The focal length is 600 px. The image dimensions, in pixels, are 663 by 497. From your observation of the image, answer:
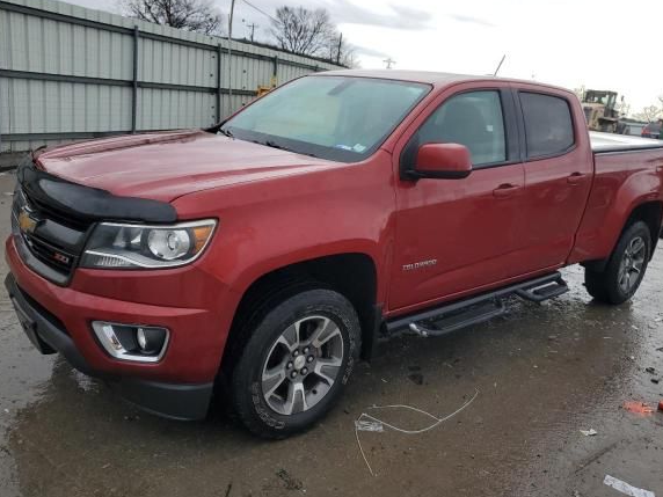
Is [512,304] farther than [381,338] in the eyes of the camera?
Yes

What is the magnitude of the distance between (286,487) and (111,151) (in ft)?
6.26

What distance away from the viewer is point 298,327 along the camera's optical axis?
9.35 ft

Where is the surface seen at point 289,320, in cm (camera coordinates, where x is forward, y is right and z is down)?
(276, -20, 33)

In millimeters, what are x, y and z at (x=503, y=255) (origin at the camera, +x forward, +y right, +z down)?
(3900, 1123, 45)

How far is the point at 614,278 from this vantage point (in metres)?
5.19

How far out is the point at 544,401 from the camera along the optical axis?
3.66 meters

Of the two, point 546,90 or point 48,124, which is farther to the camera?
point 48,124

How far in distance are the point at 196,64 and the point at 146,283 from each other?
41.8ft

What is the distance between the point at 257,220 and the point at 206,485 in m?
1.19

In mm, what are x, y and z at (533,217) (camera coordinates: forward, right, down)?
(4011, 1356, -210)

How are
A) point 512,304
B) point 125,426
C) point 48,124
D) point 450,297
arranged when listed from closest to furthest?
1. point 125,426
2. point 450,297
3. point 512,304
4. point 48,124

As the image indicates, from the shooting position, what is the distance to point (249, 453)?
113 inches

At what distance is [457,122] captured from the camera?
3.57 metres

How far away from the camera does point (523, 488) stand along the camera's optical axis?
9.22 ft

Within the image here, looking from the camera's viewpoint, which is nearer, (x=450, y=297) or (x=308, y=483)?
(x=308, y=483)

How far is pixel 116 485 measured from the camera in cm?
256

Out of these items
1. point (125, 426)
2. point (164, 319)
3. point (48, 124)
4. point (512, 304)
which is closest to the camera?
point (164, 319)

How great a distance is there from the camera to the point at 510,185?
375 centimetres

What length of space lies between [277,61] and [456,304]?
1509 centimetres

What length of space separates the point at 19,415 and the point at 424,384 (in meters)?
2.28

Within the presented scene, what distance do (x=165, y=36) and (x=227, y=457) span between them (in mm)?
11833

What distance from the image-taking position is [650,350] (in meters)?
4.60
